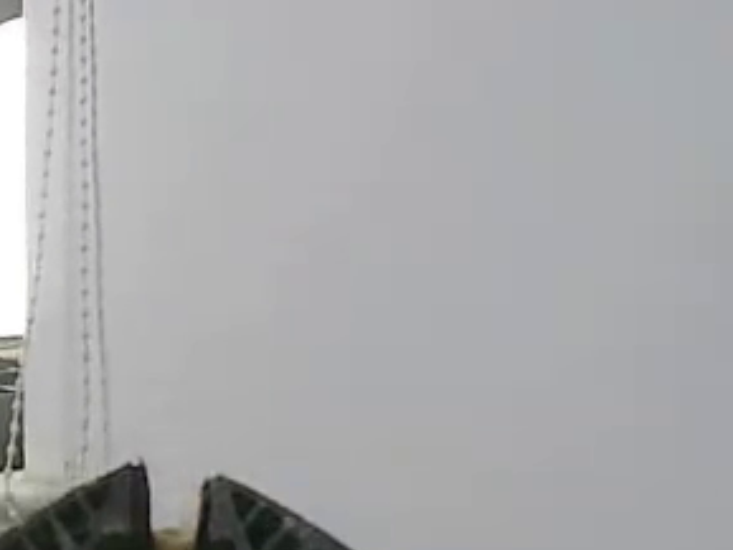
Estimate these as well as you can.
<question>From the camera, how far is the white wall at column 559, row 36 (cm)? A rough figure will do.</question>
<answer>About 52 cm.</answer>
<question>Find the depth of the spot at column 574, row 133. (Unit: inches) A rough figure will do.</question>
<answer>It's roughly 20 in from the lens.</answer>
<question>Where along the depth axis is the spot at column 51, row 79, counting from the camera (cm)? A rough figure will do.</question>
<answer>About 73 cm.</answer>
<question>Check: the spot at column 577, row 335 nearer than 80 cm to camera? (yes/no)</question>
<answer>yes</answer>
